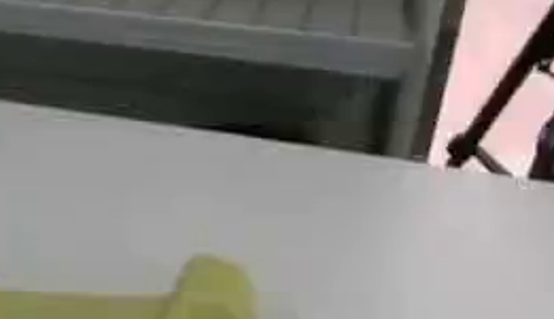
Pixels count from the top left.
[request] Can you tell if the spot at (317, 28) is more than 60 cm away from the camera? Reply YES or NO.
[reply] YES
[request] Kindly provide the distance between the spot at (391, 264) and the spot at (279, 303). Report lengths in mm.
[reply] 56 mm
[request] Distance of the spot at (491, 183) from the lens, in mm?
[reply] 371 mm
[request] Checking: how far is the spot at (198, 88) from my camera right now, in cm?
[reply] 119.4 cm
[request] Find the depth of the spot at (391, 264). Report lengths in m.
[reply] 0.289 m
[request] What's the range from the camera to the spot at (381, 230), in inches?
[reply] 12.4 in
